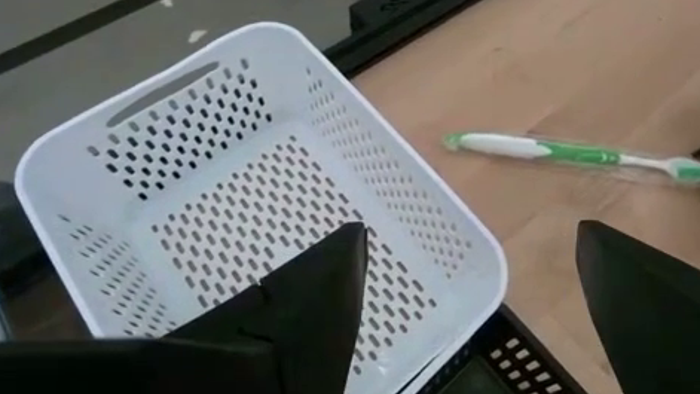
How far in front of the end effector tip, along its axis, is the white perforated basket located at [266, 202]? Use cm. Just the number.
17.3
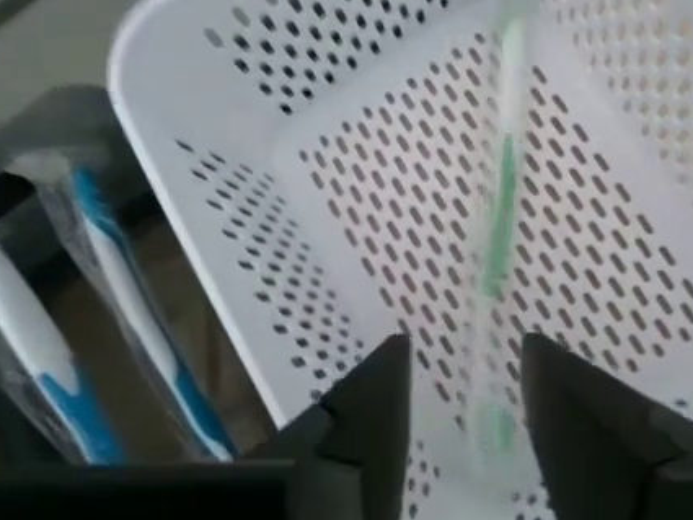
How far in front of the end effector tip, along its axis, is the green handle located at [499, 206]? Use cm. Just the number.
10.5
